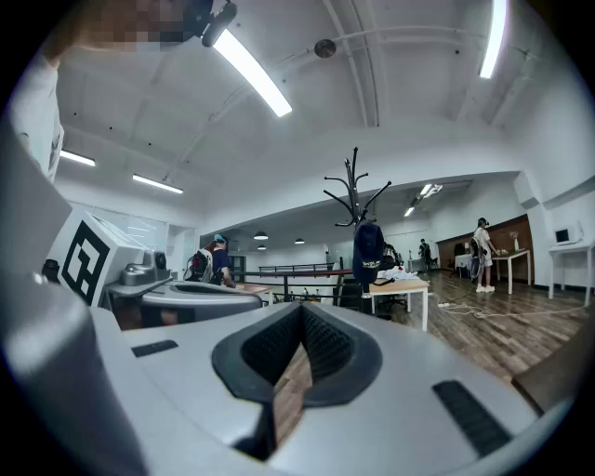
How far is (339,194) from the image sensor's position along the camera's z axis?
221.1 centimetres

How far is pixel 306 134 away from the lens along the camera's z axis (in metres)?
2.415

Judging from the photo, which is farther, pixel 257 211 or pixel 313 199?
pixel 257 211

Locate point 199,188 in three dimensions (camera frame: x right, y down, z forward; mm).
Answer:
(-3241, -1507, 3821)

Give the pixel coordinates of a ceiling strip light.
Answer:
[250, 70]

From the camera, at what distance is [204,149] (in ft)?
8.385

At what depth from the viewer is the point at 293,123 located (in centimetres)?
219.6

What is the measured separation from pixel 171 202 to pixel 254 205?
9.580 ft

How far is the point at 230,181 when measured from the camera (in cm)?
358.3

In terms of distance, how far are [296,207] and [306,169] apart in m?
0.773

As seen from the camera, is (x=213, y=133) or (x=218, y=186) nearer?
(x=213, y=133)

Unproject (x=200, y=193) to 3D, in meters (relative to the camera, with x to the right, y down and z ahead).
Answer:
(-3.358, -1.388, 4.035)

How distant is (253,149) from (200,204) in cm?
281.0

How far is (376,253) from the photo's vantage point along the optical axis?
0.561 meters

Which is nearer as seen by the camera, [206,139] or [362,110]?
[362,110]

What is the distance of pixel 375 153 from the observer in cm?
198.3

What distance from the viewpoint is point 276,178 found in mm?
2851

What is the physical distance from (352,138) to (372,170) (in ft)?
2.534
